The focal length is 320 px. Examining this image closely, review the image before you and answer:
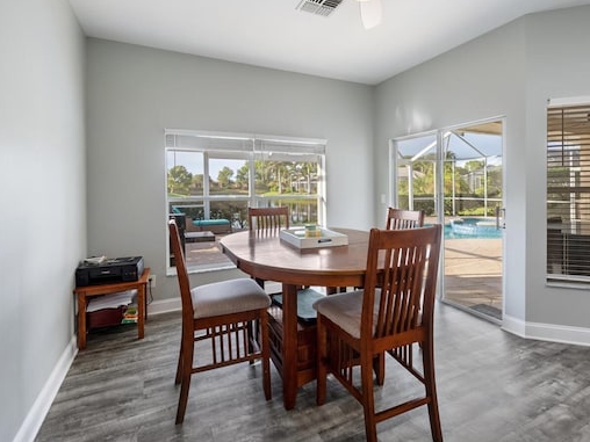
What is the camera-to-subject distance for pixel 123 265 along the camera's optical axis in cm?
279

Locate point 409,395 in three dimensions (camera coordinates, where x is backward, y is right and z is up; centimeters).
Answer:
(-191, 70, -107)

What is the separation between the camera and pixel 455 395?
6.26ft

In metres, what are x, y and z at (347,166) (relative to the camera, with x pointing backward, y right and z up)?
(-4.33, 0.74, 0.76)

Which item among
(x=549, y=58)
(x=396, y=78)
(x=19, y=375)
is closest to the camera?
(x=19, y=375)

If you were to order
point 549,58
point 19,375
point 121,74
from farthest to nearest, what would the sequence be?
1. point 121,74
2. point 549,58
3. point 19,375

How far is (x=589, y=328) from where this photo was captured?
8.13 feet

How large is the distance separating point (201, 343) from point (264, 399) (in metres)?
0.99

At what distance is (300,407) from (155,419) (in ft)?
2.64

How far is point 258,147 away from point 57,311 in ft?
8.10

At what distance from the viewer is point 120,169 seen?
128 inches

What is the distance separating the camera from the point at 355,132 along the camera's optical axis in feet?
14.3

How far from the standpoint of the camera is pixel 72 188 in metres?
2.63

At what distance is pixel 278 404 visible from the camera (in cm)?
188

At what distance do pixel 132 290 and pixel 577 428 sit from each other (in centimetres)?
336

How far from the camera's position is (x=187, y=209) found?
3.59 meters

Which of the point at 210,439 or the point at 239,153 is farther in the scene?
the point at 239,153

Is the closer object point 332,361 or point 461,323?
point 332,361

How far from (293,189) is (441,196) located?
1.81 meters

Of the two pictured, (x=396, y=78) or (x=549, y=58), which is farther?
(x=396, y=78)

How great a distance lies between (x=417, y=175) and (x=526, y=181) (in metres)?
1.34

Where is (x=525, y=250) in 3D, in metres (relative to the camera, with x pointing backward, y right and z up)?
(-2.67, 2.03, -0.25)

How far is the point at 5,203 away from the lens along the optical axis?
1497 millimetres
